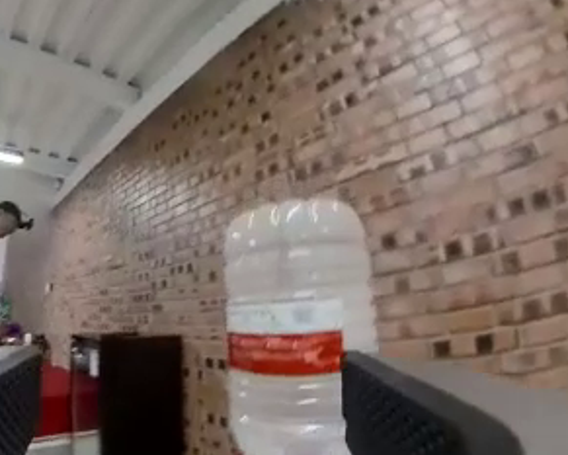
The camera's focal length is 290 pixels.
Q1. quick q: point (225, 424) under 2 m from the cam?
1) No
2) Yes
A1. 2) Yes

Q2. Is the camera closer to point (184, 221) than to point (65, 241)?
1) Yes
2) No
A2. 1) Yes

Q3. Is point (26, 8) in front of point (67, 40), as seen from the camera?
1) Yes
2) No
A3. 1) Yes

